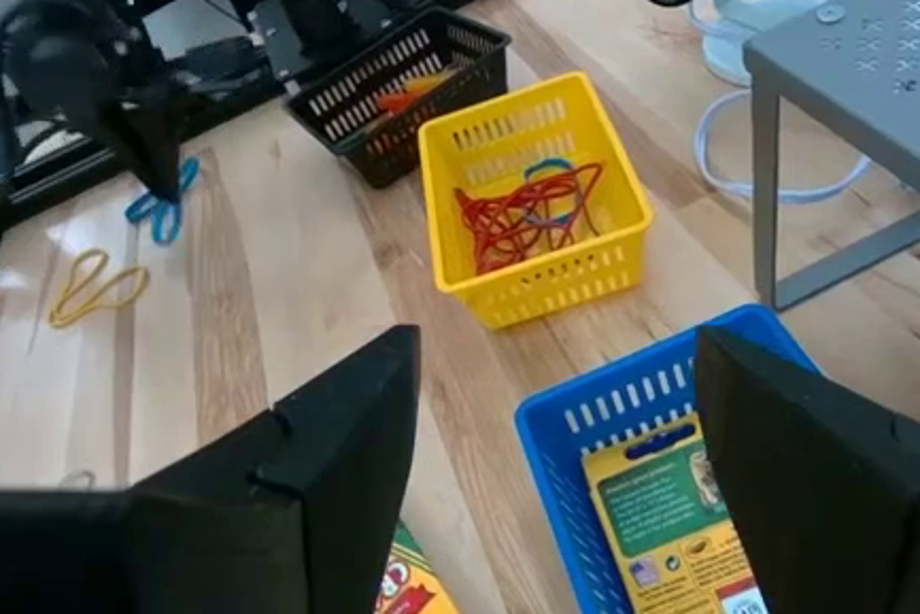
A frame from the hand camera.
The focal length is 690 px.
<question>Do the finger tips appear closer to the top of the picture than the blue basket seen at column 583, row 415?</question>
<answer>Yes.</answer>
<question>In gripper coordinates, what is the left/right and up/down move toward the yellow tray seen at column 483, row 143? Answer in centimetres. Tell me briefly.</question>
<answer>Shift 1.6 centimetres to the left and 5.1 centimetres down.</answer>
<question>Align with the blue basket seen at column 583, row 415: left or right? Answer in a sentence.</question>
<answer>The side of the gripper that the blue basket seen at column 583, row 415 is on is the right.</answer>
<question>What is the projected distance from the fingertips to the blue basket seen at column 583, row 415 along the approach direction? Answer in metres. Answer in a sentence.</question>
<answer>Measured along the approach axis, the fingertips are short of the blue basket seen at column 583, row 415 by 0.151 metres.</answer>
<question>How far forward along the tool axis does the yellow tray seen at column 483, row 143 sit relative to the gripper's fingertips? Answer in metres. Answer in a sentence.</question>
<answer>Depth-wise, along the approach, the yellow tray seen at column 483, row 143 lies in front of the fingers by 0.360 metres.</answer>
